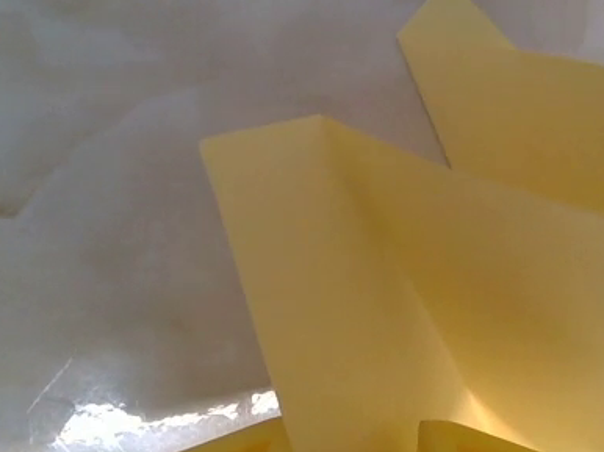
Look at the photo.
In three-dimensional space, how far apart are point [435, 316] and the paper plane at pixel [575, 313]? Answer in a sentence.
A straight line from point [435, 316] to the paper plane at pixel [575, 313] would be 2.7 centimeters long.

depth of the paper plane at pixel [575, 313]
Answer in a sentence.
The camera sees the paper plane at pixel [575, 313] at a depth of 11.0 centimeters.

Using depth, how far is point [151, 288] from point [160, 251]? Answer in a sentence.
A string stretched from point [151, 288] to point [160, 251] would measure 0.6 centimeters.

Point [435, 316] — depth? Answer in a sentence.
The distance from the camera to point [435, 316] is 10.8 centimeters.

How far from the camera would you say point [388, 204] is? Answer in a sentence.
The distance between the lens and point [388, 204] is 10.2 centimeters.

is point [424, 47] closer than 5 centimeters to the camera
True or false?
False.

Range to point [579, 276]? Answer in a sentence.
Along the camera's viewing axis, point [579, 276] is 10.8 centimeters out.

